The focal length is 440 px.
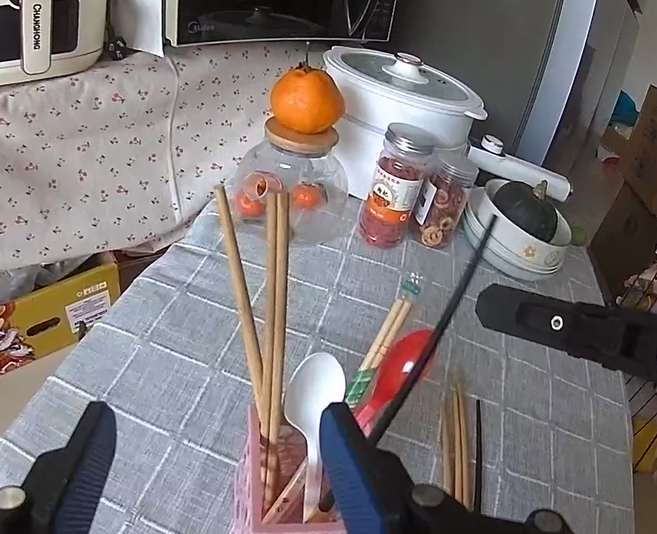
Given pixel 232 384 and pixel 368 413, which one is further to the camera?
pixel 232 384

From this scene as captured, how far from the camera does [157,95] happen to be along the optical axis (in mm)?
541

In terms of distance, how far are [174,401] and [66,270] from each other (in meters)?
0.375

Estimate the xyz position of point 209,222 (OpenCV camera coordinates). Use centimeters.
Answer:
(-14.0, -5.4, 50.8)

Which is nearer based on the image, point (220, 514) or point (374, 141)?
point (220, 514)

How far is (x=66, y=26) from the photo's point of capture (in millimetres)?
407

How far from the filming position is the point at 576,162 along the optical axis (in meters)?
1.167

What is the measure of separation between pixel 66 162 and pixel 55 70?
134 millimetres

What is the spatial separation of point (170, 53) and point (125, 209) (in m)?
0.245

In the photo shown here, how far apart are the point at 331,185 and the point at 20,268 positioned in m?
0.433

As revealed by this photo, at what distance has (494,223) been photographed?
559 millimetres

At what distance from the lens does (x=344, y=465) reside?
0.315ft

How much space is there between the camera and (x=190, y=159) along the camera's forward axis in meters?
0.647

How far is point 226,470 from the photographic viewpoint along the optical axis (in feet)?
0.963

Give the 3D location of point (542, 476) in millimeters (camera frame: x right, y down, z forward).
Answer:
(222, 191, 357)

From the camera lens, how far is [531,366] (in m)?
0.462

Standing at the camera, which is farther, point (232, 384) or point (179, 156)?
point (179, 156)

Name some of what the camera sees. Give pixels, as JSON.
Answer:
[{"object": "pink holder", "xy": [284, 520]}]
